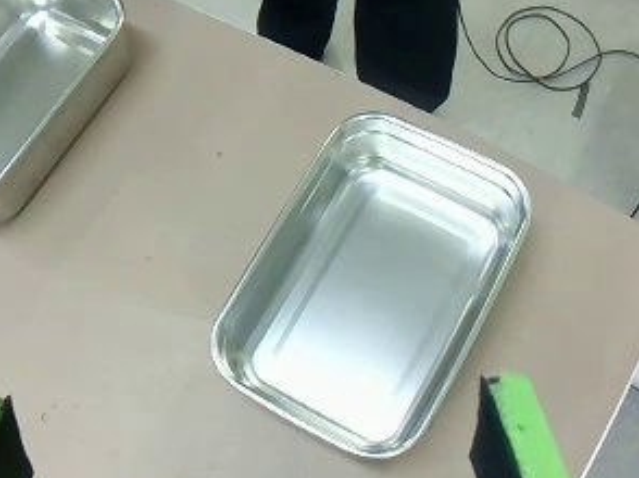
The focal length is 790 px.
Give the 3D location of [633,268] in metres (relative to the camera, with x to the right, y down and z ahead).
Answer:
(0.202, 0.019, 0.476)

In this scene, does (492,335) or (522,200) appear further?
(492,335)

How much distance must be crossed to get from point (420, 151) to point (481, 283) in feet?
0.29

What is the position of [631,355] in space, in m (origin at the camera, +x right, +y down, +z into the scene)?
(0.193, 0.071, 0.456)

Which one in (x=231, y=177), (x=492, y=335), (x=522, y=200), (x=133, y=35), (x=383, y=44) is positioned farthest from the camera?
(x=383, y=44)

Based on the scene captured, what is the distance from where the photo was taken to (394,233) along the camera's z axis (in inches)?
19.44

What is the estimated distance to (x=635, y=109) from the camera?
1.51 meters

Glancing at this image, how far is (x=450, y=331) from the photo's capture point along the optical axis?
46.7 centimetres

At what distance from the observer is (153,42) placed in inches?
21.86

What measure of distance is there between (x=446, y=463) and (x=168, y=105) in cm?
30.2

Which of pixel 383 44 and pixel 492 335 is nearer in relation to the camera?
pixel 492 335

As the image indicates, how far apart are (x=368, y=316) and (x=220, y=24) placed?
242 millimetres

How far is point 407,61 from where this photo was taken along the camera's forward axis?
127.1cm

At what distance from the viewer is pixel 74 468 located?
44.6cm

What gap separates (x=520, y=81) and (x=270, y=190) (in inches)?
46.22

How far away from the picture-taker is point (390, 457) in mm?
419

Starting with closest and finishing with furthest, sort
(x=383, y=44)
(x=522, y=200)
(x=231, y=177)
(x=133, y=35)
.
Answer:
(x=522, y=200), (x=231, y=177), (x=133, y=35), (x=383, y=44)

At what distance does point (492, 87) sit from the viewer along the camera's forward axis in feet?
5.10

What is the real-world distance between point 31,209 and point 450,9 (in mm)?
850

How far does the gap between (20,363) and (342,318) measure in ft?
0.68

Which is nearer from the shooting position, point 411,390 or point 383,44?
point 411,390

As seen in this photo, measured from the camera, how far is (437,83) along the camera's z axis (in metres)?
1.35

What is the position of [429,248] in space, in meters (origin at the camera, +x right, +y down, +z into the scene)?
(0.069, 0.006, 0.489)
